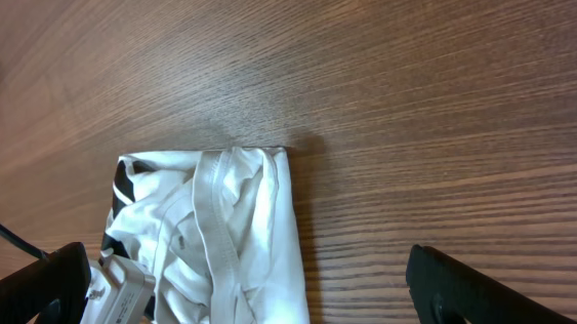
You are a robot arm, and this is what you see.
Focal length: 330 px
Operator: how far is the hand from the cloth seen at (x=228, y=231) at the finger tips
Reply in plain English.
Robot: 176 millimetres from the fingertips.
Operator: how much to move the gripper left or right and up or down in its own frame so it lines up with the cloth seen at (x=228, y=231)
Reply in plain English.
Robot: Move 22 millimetres left and 106 millimetres down.
